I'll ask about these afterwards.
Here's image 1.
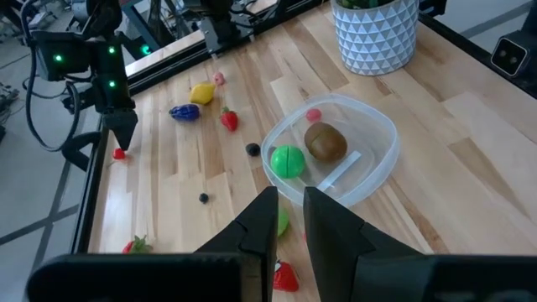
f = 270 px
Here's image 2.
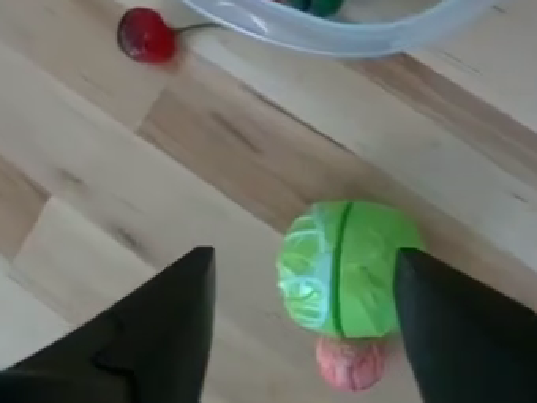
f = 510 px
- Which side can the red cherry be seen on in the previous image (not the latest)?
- Left
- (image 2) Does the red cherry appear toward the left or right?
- Left
